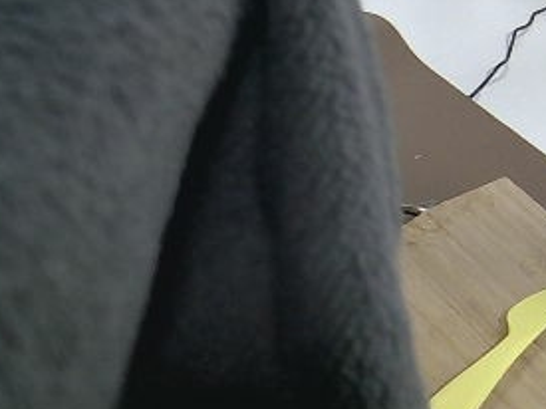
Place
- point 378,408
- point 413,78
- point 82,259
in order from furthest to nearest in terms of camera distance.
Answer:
point 413,78
point 378,408
point 82,259

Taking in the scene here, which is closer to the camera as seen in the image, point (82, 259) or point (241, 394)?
point (82, 259)

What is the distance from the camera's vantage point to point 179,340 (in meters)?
0.107

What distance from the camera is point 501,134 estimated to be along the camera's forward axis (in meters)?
0.726

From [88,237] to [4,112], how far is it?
0.013 metres

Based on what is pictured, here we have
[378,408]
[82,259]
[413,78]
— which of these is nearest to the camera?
[82,259]

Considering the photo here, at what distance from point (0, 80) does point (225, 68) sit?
30 millimetres

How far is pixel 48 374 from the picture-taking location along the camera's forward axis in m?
0.078

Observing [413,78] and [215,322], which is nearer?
[215,322]

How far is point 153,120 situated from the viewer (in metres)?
0.090

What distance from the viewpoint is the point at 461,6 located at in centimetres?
111.7

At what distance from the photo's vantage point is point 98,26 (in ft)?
0.282

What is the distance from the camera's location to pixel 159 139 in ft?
0.299

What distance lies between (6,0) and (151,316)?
41 mm

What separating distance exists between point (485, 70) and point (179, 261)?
0.953 meters

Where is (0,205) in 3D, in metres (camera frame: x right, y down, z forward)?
(-0.022, 0.000, 0.075)

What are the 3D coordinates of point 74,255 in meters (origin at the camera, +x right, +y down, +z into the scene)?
(-0.018, 0.005, 0.081)

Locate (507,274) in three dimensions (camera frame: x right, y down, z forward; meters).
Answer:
(0.146, 0.044, 0.580)

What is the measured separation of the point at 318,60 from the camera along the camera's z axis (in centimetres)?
10.2

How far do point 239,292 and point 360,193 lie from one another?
0.70 inches

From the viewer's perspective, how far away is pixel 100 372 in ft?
0.279

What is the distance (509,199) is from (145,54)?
1.893ft
